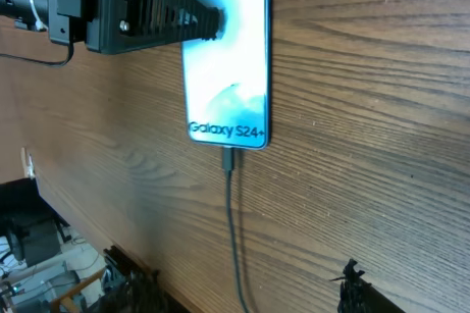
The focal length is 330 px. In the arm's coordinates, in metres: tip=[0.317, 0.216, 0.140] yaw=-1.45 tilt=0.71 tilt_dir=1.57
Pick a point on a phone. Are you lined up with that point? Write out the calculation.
Phone: pixel (226, 70)
Going straight down, the gripper lands at: (412, 165)
Error right in the image ≈ -0.150 m
Error up in the image ≈ 0.049 m
Image right, in the arm's axes = (cos(yaw), sin(yaw)) = (cos(-1.45), sin(-1.45)) = (0.121, -0.993)
Image up, in the arm's axes = (-sin(yaw), cos(yaw)) = (0.993, 0.121)
Move = error right × image right + error up × image up = -0.150 × (0.121, -0.993) + 0.049 × (0.993, 0.121) = (0.031, 0.155) m
Goal = tip + move = (0.317, 0.216) + (0.031, 0.155) = (0.348, 0.371) m
Length of the move = √(0.031² + 0.155²) = 0.158 m
Lined up (within 0.02 m)? 0.158 ≥ 0.02, so no
